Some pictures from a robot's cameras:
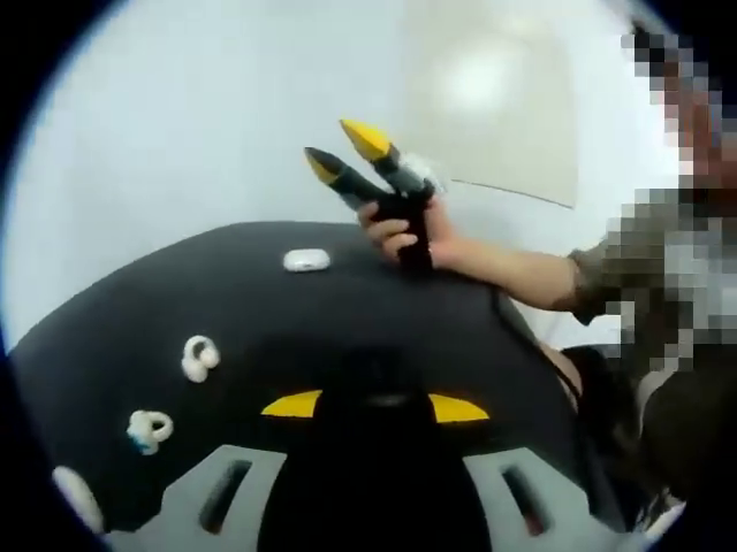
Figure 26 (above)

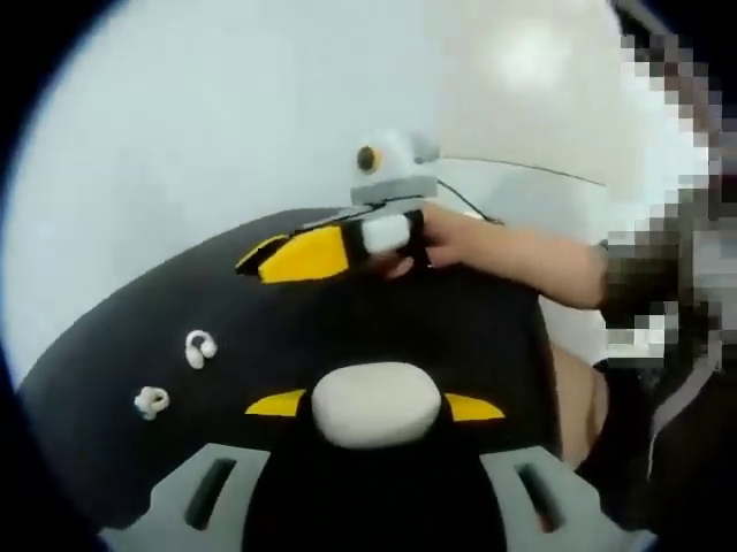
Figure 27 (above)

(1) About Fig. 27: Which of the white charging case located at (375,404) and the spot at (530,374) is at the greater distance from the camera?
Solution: spot at (530,374)
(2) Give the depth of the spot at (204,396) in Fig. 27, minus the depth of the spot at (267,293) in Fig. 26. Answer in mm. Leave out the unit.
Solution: -113
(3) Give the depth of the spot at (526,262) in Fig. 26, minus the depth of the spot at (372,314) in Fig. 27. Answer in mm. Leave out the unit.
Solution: 55
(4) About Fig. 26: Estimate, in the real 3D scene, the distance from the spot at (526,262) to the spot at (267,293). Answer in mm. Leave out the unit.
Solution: 304
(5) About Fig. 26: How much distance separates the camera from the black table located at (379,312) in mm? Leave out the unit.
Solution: 215
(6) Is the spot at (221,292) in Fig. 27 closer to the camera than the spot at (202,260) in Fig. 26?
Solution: yes
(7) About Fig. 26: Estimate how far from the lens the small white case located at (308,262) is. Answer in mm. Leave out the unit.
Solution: 295
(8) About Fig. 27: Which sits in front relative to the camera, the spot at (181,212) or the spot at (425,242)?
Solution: spot at (425,242)
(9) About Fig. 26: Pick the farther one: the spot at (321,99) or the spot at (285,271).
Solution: spot at (321,99)
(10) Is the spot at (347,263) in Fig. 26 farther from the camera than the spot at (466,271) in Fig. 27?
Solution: yes
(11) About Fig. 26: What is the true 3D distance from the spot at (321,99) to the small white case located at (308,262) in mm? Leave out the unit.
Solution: 561
